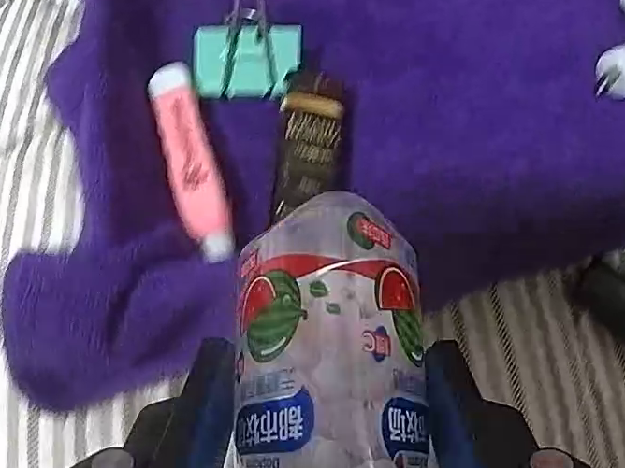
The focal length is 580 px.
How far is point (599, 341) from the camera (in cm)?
19.2
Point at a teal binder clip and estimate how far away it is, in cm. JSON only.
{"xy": [247, 59], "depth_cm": 21.8}
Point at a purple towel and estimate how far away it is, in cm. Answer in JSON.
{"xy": [432, 8], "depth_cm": 27.1}
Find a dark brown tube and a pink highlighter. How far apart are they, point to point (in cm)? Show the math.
Dark brown tube: at (311, 140), depth: about 19.9 cm
Pink highlighter: at (191, 163), depth: about 19.0 cm
Gap across the image: about 4.1 cm
Depth gap = 19.9 - 19.0 = 0.9 cm
Total distance = sqrt(gap across the image^2 + depth gap^2) = sqrt(4.1^2 + 0.9^2) = 4.2 cm
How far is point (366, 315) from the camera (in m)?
0.097
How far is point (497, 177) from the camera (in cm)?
22.0
